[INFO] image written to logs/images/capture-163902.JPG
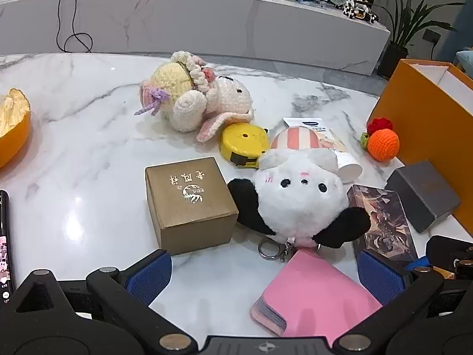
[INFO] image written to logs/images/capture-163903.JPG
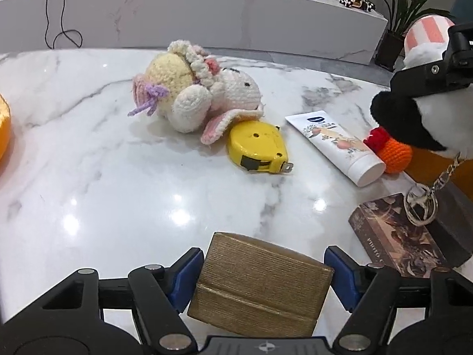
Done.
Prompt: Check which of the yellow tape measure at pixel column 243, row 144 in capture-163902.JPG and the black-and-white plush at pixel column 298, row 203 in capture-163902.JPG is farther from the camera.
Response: The yellow tape measure is more distant.

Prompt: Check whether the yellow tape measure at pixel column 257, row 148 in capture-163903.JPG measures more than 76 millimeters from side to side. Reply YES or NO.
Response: NO.

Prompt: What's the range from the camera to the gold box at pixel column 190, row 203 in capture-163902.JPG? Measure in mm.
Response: Somewhere near 207 millimeters.

